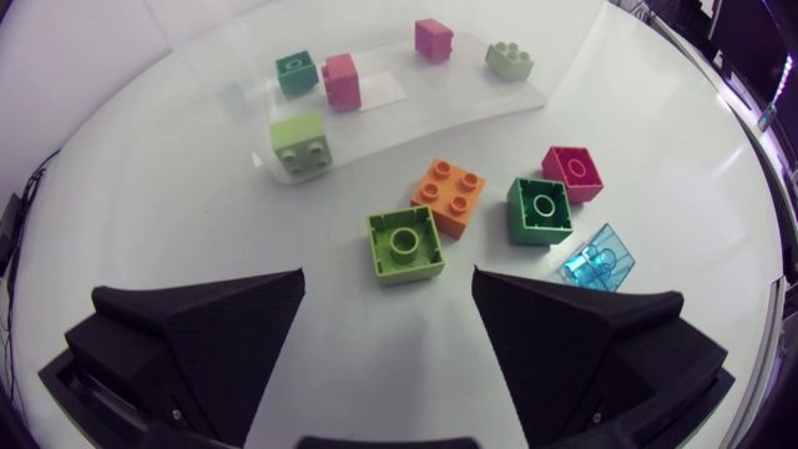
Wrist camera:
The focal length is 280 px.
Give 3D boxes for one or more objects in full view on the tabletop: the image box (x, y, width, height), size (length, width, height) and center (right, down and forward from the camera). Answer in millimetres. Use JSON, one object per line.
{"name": "lime green toy block", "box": [367, 205, 77, 81], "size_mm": [34, 33, 25], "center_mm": [3, 13, 139]}
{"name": "lime green toy block", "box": [507, 177, 67, 67], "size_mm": [38, 35, 24], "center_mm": [78, -4, 147]}
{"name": "orange toy block", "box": [410, 158, 75, 80], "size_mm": [34, 31, 23], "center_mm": [26, -13, 152]}
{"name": "lime green toy block", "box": [271, 111, 61, 65], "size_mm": [29, 4, 53], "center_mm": [-53, -39, 148]}

